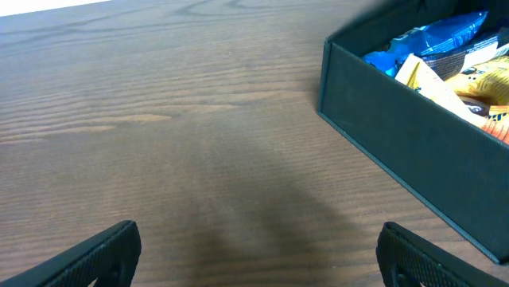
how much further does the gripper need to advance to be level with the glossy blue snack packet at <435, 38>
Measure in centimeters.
19.9 centimeters along the approach axis.

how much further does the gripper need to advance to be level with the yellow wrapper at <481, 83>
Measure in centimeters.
16.1 centimeters along the approach axis.

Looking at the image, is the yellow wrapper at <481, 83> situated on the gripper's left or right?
The answer is right.

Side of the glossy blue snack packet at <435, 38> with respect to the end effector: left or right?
I'm going with right.

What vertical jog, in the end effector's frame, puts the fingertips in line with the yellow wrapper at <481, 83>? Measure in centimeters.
The gripper should go 2.0 centimeters up.

